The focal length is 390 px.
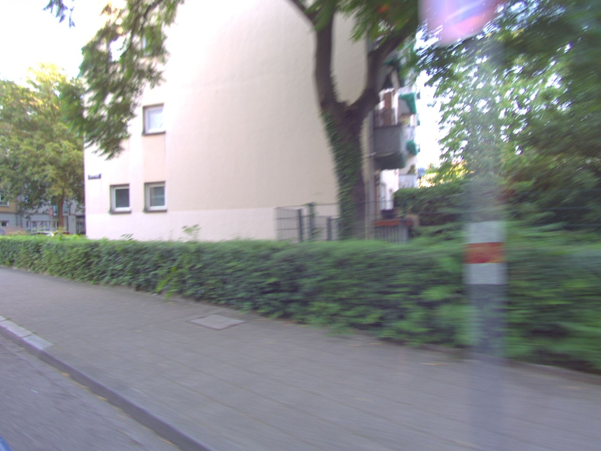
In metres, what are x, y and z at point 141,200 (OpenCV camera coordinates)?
(-5.88, -0.92, 14.35)

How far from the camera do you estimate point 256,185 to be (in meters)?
12.9

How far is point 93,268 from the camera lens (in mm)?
10002

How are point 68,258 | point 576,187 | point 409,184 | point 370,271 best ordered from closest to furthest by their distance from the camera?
point 370,271, point 68,258, point 576,187, point 409,184

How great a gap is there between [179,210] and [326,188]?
536 cm

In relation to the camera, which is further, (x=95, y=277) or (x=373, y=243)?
(x=95, y=277)

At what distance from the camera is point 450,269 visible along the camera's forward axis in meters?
4.17

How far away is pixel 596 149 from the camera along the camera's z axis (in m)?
13.8

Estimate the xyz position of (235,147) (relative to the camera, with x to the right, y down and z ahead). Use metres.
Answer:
(-2.19, -2.55, 13.18)

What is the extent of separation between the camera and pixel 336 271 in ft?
16.5

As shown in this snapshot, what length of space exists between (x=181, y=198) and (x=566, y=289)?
1227cm

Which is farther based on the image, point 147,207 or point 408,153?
point 147,207

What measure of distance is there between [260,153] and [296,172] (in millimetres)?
1385

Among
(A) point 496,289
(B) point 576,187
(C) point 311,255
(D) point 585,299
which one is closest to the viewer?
(D) point 585,299

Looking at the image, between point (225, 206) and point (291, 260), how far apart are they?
321 inches

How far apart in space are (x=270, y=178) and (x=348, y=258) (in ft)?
26.9

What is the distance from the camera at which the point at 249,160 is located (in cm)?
1300

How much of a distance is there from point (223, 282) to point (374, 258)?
2.80 m

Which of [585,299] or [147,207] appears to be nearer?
[585,299]

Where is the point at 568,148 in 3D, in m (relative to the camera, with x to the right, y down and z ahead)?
(8.56, -2.41, 12.88)

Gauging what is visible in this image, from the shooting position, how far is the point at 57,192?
24.5m

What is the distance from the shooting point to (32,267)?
13.4 m

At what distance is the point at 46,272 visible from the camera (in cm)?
1263
